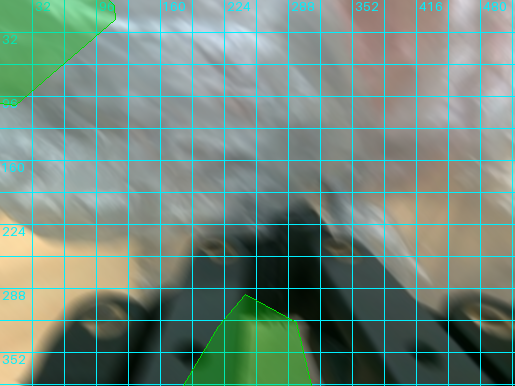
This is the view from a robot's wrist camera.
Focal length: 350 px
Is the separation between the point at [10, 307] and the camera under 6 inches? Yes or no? No
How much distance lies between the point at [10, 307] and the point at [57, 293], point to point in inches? Approx. 1.4 inches
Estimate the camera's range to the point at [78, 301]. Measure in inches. Approx. 10.1 inches
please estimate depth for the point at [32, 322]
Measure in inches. Approx. 9.7 inches
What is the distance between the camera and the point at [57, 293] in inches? Approx. 10.4 inches
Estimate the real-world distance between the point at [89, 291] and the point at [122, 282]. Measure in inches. Approx. 1.1 inches
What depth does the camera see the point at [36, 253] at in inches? Approx. 11.8 inches
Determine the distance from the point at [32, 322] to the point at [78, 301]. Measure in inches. Approx. 1.3 inches
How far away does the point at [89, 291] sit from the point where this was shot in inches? Approx. 10.4 inches
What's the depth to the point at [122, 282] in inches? Approx. 10.5 inches
